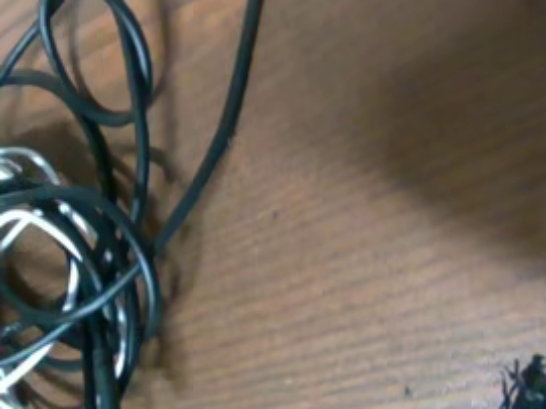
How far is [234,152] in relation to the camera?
0.213 m

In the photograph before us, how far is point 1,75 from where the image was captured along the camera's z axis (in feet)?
0.902

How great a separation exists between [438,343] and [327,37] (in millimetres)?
93

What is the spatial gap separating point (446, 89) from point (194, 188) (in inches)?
3.33

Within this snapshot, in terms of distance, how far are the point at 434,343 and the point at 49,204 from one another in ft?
0.441

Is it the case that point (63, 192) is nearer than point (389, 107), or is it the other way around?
point (389, 107)

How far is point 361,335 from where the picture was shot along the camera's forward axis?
18.5cm

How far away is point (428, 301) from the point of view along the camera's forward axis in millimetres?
176

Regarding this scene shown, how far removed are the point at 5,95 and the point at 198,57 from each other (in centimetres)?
11.2

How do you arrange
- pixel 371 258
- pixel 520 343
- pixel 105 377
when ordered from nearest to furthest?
pixel 520 343 → pixel 371 258 → pixel 105 377

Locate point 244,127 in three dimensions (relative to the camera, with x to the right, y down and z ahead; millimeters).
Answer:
(-10, -24, 212)

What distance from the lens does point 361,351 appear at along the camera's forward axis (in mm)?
185

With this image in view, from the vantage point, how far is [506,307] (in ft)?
0.545

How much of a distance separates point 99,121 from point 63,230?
0.046 m

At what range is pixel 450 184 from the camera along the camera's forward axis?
0.577 ft

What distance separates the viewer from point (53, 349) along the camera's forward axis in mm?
251

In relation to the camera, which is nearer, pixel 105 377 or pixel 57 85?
pixel 105 377

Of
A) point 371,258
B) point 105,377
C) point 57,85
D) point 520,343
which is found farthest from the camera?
point 57,85

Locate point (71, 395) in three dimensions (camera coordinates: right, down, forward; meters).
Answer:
(-0.078, 0.074, 0.244)

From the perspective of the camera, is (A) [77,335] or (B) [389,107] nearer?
(B) [389,107]

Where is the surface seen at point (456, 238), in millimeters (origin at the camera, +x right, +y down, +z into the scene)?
(46, 9, 174)

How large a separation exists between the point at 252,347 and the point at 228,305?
1.6cm

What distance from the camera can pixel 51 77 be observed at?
0.264m
